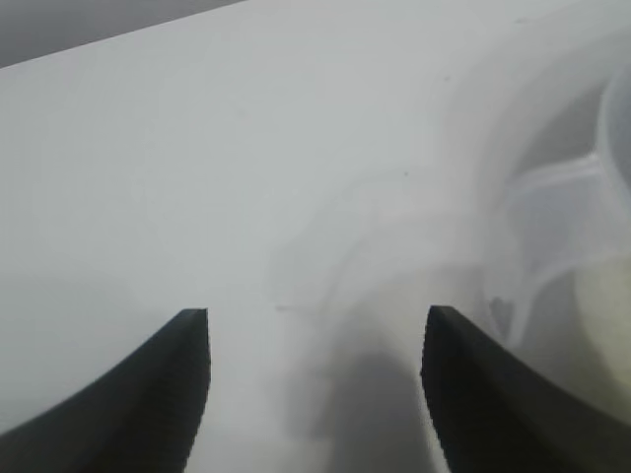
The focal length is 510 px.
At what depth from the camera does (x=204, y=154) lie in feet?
0.81

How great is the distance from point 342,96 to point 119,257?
12.9 centimetres

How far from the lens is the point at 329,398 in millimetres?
161

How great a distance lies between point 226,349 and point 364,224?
70 millimetres

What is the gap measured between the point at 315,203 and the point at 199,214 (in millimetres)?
51

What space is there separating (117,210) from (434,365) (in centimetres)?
17.4

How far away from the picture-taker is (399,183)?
0.697 feet

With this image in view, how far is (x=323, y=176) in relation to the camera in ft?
0.73

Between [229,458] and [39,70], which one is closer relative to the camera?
[229,458]

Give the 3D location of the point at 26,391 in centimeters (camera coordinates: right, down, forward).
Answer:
(-10.7, 6.0, 18.3)

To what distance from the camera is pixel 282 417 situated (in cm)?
16.0

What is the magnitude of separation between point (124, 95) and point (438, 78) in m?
0.17

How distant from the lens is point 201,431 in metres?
0.16

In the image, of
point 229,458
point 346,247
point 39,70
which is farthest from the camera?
point 39,70

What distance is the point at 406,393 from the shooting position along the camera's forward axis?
0.518 feet

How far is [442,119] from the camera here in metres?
0.23

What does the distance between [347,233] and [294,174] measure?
0.04 m

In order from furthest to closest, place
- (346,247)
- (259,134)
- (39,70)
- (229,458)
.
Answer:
(39,70) → (259,134) → (346,247) → (229,458)

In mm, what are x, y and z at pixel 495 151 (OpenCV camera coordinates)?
(71, -30, 214)

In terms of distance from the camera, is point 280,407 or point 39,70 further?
point 39,70

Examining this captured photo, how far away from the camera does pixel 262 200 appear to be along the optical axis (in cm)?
21.9

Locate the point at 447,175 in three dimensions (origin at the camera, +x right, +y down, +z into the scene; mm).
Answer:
(50, -19, 211)

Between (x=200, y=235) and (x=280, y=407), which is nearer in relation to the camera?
(x=280, y=407)
